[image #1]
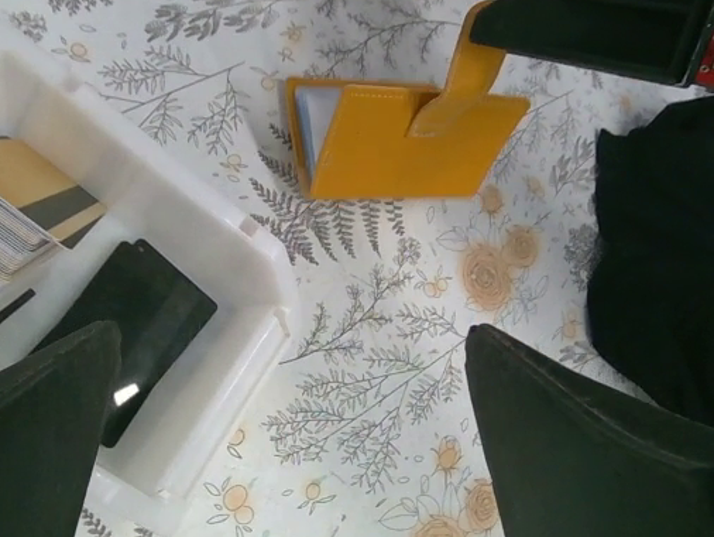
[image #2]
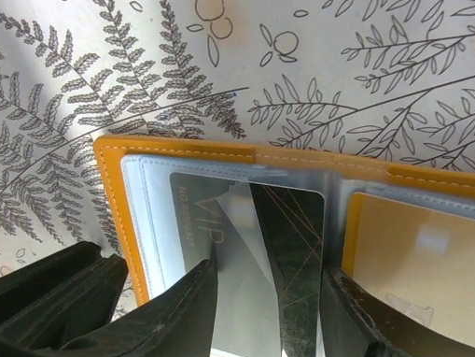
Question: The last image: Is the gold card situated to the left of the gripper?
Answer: No.

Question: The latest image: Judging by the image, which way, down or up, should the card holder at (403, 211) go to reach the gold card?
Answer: Down.

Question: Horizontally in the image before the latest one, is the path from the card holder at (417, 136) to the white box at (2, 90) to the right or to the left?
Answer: Left.

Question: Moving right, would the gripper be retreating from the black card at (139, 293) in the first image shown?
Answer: Yes.

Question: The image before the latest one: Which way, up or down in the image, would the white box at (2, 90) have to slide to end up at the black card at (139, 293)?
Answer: Down.

